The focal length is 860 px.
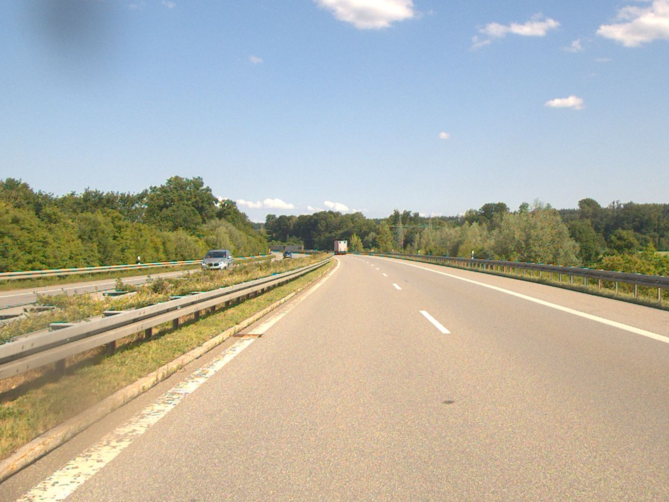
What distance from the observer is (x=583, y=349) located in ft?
43.4

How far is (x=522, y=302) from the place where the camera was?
23752 millimetres

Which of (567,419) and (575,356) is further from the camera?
(575,356)

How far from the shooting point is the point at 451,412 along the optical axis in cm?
824

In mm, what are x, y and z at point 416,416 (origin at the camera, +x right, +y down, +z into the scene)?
(768, 1483, 8043)

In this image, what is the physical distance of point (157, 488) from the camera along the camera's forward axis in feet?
18.7

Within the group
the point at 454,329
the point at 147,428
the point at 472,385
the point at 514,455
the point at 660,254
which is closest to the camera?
the point at 514,455

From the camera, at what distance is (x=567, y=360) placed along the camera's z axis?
39.5ft

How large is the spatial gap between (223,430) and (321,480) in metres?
2.02

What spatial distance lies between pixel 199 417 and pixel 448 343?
22.2 ft

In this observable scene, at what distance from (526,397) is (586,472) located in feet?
10.0

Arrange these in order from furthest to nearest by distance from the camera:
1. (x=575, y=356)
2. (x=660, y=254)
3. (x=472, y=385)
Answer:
(x=660, y=254) → (x=575, y=356) → (x=472, y=385)

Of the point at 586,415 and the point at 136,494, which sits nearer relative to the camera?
the point at 136,494

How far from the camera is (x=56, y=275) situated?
1829 inches

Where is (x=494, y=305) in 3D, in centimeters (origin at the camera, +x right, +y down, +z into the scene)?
(435, 141, 2310)

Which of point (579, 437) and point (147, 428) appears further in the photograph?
point (147, 428)

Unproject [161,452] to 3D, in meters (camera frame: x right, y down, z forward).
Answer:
(-1.31, 1.47, 6.65)

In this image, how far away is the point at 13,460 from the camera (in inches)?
245

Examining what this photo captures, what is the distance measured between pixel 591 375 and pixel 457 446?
14.8 ft

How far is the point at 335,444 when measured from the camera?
6.89 m

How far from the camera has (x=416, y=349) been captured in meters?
13.3

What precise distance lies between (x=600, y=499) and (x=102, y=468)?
345 centimetres

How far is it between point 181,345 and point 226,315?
6.01m
